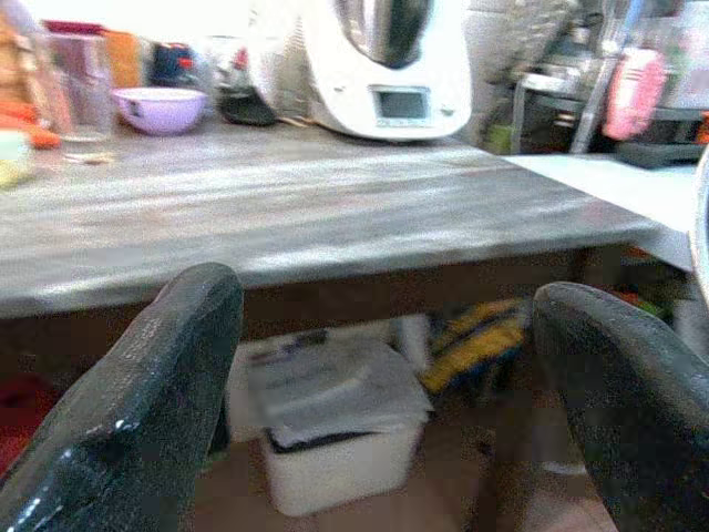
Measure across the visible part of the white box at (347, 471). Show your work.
Physical span ≈ 28.4 cm
Endpoints: (268, 477), (408, 467)
Span in pixels = sqrt((408 - 268)^2 + (477 - 467)^2) = 140 px
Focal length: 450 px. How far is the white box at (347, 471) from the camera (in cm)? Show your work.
Depth = focal length * physical span / span in pixels = 450 * 28.4 / 140 = 91.3 cm
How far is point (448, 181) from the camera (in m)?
0.584
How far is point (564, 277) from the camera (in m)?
0.511
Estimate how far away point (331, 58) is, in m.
0.727
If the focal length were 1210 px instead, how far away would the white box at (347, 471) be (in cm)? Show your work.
Depth = focal length * physical span / span in pixels = 1210 * 28.4 / 140 = 245.5 cm
